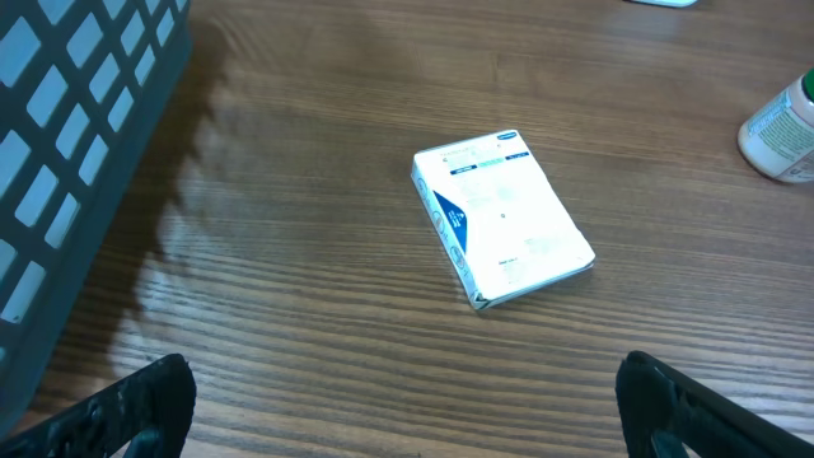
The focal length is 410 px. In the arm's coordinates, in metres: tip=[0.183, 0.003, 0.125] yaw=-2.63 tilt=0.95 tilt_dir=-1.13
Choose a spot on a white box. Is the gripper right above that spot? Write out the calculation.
White box: at (515, 243)
Spot straight below the gripper: (378, 418)
Gap right in the picture ~ 0.077 m
Gap up in the picture ~ 0.096 m
Picture right, in the arm's axes = (cos(yaw), sin(yaw)) = (cos(-2.63), sin(-2.63)) = (-0.872, -0.490)
Picture up, in the arm's axes = (-sin(yaw), cos(yaw)) = (0.490, -0.872)
Move = gap right * picture right + gap up * picture up = 0.077 * (-0.872, -0.490) + 0.096 * (0.490, -0.872) = (-0.020, -0.121) m
Goal = tip + move = (0.183, 0.003) + (-0.020, -0.121) = (0.163, -0.118) m
Distance to move = sqrt((-0.020)**2 + (-0.121)**2) = 0.123 m
Lined up (within 0.02 m)? 0.123 >= 0.02, so no
